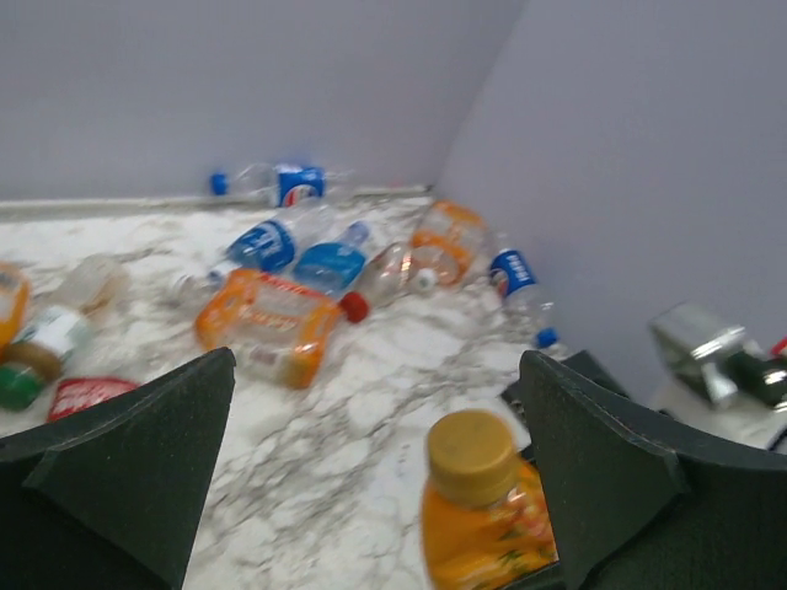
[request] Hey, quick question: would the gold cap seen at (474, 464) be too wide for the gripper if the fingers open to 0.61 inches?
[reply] Yes
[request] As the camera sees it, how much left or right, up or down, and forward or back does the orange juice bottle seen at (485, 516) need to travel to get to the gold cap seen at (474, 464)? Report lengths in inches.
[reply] 0.2 inches left, 1.0 inches up and 0.3 inches back
